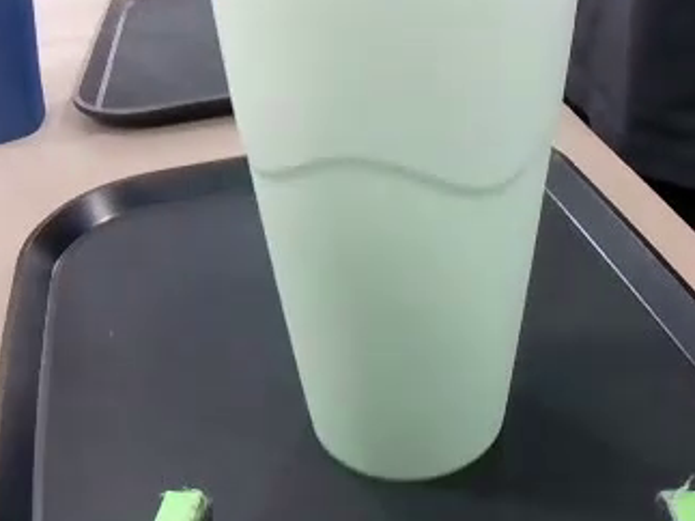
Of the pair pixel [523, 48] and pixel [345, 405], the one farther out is pixel [345, 405].
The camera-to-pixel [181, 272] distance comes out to 0.340m.
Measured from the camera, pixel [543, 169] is 0.190m away.
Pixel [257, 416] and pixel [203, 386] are 0.027m apart.
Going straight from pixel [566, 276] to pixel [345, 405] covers 0.135m.
